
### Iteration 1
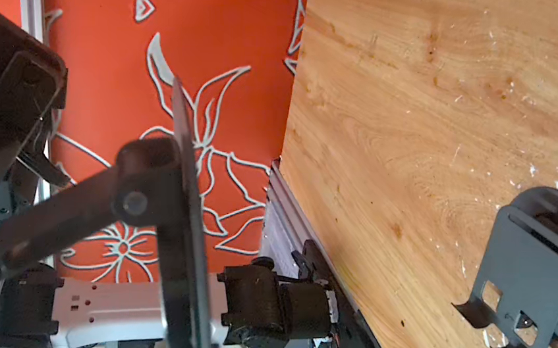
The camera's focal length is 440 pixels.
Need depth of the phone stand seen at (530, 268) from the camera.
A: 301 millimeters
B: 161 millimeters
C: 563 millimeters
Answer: A
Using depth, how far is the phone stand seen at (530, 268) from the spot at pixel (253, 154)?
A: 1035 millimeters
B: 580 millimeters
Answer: B

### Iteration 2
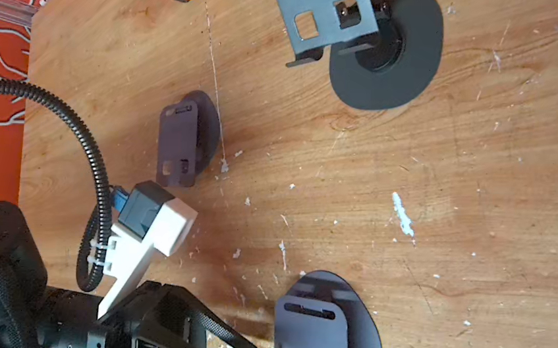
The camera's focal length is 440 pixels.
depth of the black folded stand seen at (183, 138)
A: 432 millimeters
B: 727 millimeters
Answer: A
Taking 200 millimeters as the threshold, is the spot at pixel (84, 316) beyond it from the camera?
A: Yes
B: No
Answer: A
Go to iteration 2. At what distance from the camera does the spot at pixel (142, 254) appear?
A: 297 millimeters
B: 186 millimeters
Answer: A

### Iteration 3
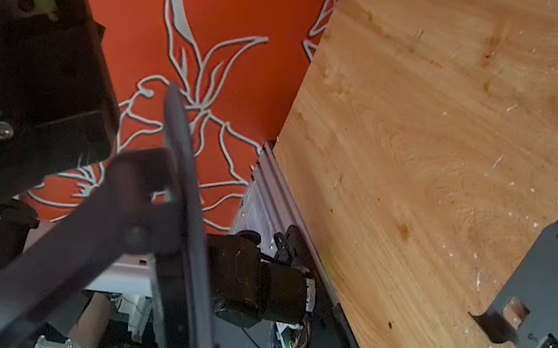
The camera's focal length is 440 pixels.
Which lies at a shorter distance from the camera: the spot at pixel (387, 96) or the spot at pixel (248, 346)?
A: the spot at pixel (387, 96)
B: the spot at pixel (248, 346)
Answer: A
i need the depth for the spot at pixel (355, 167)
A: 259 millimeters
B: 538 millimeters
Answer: B

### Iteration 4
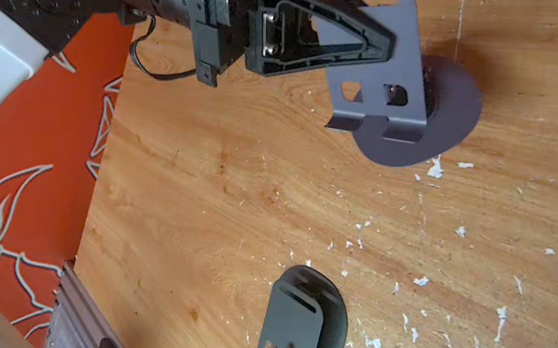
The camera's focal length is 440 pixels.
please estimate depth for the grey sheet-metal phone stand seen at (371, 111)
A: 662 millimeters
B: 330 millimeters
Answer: B
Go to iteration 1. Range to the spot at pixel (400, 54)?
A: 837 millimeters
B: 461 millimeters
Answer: B
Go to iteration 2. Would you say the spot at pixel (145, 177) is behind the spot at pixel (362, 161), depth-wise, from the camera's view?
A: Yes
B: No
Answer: A
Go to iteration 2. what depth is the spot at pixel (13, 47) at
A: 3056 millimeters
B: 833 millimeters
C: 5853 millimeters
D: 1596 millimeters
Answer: B
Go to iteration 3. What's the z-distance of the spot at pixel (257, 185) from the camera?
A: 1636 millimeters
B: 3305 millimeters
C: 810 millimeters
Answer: C
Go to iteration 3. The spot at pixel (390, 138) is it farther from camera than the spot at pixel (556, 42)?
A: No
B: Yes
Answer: B
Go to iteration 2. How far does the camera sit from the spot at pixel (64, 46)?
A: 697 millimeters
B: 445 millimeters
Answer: A
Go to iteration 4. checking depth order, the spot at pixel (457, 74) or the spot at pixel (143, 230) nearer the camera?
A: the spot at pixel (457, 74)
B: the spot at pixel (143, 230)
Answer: A
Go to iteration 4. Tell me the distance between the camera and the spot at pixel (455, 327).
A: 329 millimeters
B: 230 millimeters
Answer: A
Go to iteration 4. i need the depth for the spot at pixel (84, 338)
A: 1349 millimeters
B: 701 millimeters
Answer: B
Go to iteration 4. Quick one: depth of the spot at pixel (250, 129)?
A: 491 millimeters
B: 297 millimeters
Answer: A
